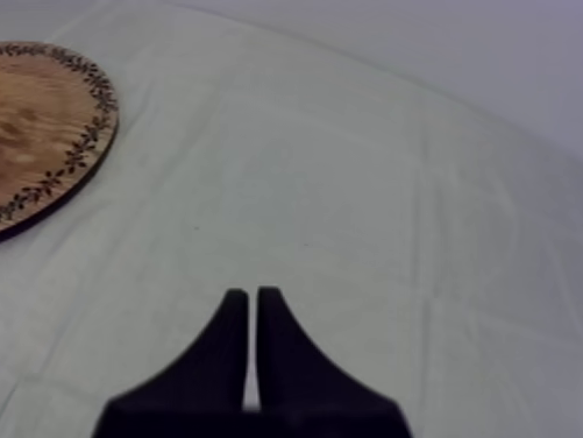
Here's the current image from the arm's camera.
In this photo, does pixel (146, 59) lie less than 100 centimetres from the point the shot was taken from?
Yep.
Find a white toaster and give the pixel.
The camera can't see the white toaster from here.
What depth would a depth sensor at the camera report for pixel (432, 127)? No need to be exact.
Pixel (432, 127) sits about 54 centimetres away.
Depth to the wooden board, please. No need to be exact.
The camera is 35 centimetres from the wooden board.
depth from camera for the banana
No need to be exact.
The camera can't see the banana from here.
